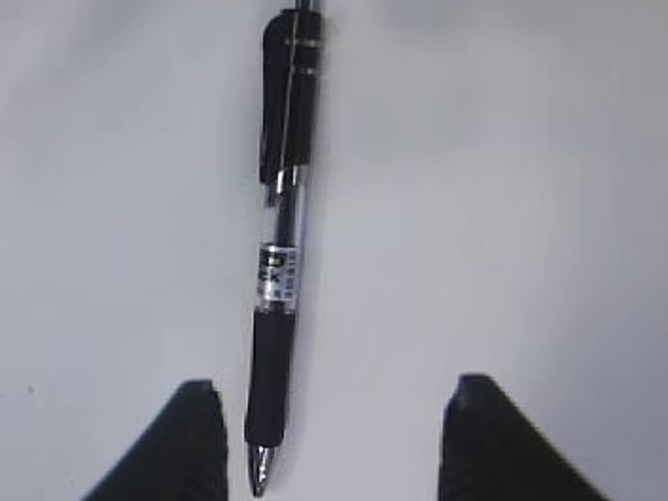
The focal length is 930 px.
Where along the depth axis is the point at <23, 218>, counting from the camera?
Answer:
28.5cm
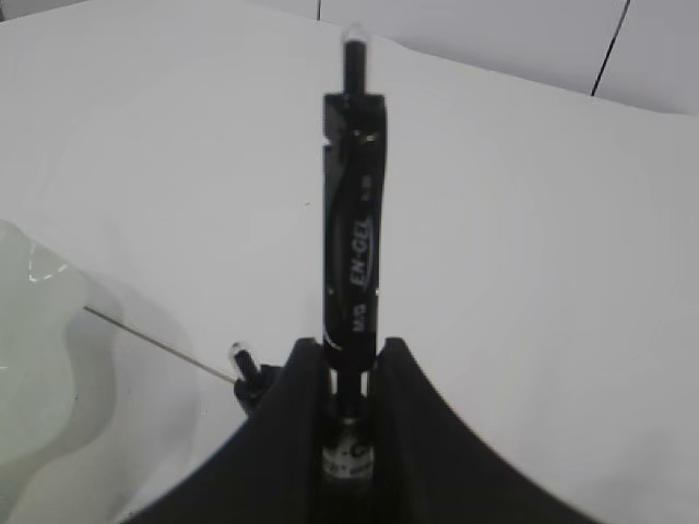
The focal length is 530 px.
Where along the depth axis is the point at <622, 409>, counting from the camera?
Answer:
29.7cm
